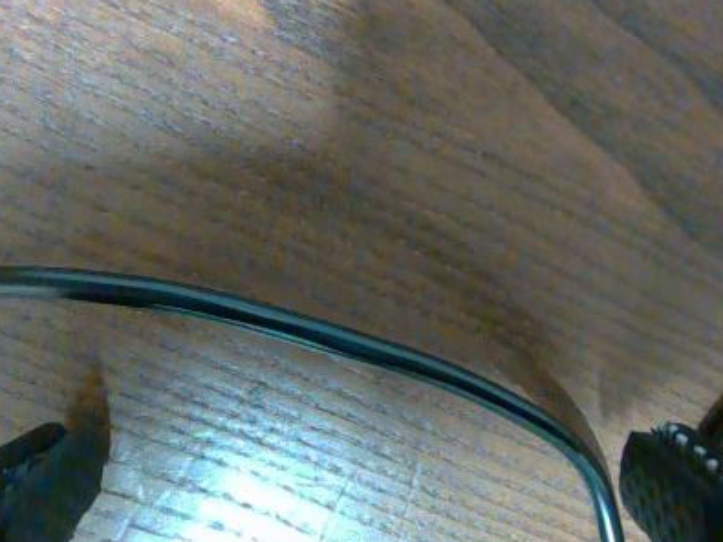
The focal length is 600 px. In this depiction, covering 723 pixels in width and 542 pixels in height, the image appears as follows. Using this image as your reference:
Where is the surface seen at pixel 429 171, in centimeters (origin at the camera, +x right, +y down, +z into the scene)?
(1.1, -1.6, 9.5)

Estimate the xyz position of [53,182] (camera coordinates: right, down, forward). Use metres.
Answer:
(-0.046, -0.013, 0.088)

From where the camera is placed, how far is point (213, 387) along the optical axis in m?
0.098

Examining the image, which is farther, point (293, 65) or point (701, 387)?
point (701, 387)

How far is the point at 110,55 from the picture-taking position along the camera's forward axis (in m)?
0.085

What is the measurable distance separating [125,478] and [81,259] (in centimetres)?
3.8

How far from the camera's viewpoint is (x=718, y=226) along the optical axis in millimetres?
103

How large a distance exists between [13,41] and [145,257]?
0.036 metres

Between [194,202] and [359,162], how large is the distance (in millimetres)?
26

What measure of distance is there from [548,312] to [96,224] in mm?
75

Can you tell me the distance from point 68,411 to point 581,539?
0.312 ft

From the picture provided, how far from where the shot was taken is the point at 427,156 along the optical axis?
0.094 meters

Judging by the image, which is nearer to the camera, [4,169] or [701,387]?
[4,169]

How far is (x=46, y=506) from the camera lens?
0.087 metres

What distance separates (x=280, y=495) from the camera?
0.104 meters

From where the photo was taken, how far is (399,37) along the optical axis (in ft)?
0.295

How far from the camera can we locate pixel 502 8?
91 mm

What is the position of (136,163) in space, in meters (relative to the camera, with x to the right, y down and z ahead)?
(-0.034, -0.016, 0.089)

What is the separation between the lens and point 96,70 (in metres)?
0.086

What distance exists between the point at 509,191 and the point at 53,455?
8.1 centimetres
